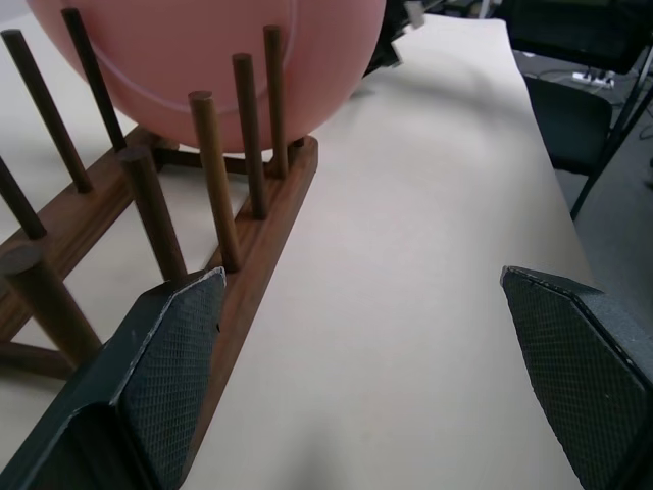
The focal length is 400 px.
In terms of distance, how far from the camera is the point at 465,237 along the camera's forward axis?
0.226 metres

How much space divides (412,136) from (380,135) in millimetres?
25

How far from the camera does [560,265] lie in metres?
0.212

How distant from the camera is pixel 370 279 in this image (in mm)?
202

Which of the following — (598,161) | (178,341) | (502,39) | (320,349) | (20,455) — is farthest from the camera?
(598,161)

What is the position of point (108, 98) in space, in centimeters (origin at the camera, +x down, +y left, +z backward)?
(-8.5, 12.6, -22.9)

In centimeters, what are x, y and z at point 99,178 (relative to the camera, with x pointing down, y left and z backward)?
(-4.0, 13.2, -23.1)

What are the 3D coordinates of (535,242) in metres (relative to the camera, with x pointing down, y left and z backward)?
(-0.002, -0.117, -0.225)

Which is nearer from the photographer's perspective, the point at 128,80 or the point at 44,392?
the point at 44,392

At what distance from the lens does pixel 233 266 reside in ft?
0.594

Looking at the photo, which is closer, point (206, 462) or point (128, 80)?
point (206, 462)

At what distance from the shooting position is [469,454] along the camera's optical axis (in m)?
0.141

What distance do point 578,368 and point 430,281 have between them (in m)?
0.130

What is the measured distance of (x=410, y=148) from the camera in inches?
11.61

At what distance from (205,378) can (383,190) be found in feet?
0.630

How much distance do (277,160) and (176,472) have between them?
0.597 ft

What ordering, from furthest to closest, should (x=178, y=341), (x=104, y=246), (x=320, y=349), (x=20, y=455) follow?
(x=104, y=246) → (x=320, y=349) → (x=178, y=341) → (x=20, y=455)

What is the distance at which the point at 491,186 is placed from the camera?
264 mm

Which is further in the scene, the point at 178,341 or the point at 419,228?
the point at 419,228

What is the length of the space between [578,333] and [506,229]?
0.173m

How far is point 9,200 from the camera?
0.607 feet

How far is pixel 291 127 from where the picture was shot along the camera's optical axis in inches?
9.04

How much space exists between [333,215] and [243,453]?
0.138m
